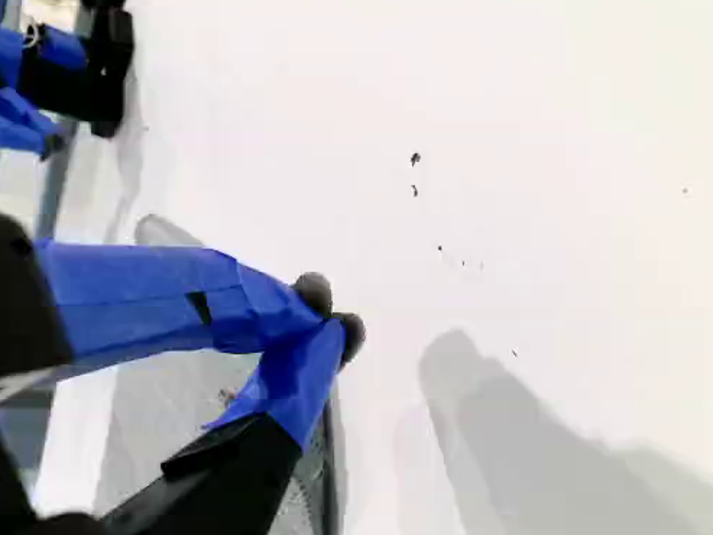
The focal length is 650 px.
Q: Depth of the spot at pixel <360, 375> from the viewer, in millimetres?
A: 169 mm
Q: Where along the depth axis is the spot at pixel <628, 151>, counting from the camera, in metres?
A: 0.110 m
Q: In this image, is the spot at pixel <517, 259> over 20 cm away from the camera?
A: no
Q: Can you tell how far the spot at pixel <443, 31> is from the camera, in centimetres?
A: 15.5 cm
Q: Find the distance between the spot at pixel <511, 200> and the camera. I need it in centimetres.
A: 13.0 cm
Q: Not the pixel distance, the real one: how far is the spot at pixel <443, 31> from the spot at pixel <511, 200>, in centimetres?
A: 5.1 cm
